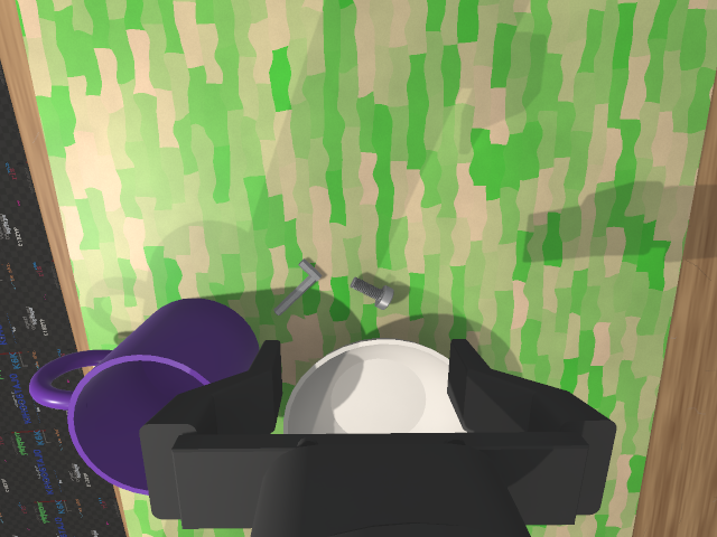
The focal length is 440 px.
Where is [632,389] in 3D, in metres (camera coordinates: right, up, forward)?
(0.191, -0.085, 0.316)

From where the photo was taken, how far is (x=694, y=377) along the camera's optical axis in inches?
12.51

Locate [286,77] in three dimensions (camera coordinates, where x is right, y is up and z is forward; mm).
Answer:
(-42, 109, 250)

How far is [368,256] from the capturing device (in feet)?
0.923

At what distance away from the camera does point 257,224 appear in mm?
273

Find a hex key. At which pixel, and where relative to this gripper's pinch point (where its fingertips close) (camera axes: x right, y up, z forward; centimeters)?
[300, 288], offset (-3.9, 2.4, 11.9)

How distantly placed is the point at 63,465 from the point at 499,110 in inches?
60.42

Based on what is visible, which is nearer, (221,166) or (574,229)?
(221,166)

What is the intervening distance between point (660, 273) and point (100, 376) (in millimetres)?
344

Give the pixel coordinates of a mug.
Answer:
(143, 385)

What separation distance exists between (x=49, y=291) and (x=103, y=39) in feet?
3.648

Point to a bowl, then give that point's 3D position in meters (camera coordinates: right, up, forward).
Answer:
[373, 392], at (0.010, -0.085, 0.304)

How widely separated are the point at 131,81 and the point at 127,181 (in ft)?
0.189

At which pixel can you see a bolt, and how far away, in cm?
(374, 292), 27.7 cm

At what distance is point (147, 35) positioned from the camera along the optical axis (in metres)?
0.241

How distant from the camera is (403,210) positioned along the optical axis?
0.274 metres

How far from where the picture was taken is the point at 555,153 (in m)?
0.269

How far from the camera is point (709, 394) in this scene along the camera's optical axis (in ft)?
1.056

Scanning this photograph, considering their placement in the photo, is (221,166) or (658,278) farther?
(658,278)

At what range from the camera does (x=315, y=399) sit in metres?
0.295
